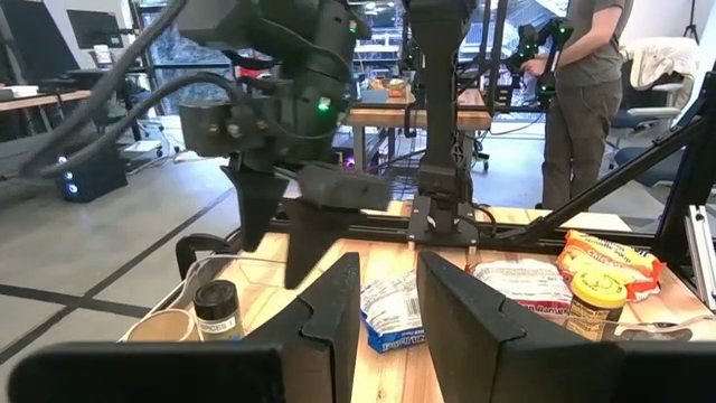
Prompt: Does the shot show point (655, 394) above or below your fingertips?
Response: below

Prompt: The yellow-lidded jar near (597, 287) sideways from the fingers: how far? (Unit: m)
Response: 0.236 meters right

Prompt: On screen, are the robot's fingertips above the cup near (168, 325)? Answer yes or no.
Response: yes

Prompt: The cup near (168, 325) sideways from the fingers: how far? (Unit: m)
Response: 0.187 meters left

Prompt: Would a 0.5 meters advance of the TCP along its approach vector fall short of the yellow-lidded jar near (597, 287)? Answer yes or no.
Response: no

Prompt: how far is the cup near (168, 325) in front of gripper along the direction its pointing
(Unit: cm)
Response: approx. 17.5 centimeters

